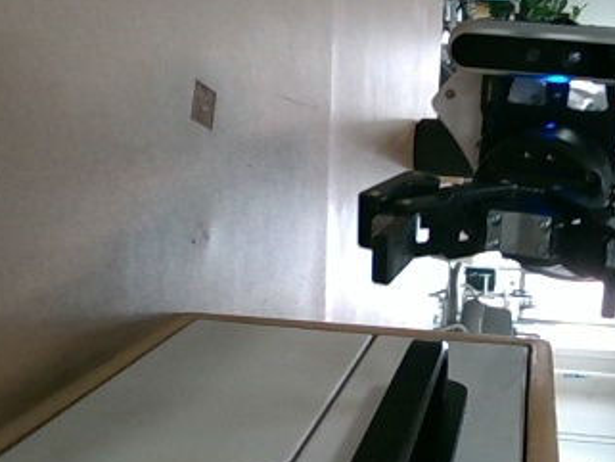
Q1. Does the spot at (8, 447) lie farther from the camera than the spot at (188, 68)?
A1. No.

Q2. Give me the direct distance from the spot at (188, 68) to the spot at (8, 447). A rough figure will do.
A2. 22cm.

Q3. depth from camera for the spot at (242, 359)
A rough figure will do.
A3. 36cm.

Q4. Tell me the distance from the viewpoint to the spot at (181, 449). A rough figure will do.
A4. 29cm.

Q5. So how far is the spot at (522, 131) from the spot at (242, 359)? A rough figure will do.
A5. 19cm.

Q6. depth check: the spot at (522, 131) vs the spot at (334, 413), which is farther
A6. The spot at (522, 131).

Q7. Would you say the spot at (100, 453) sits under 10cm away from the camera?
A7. No.

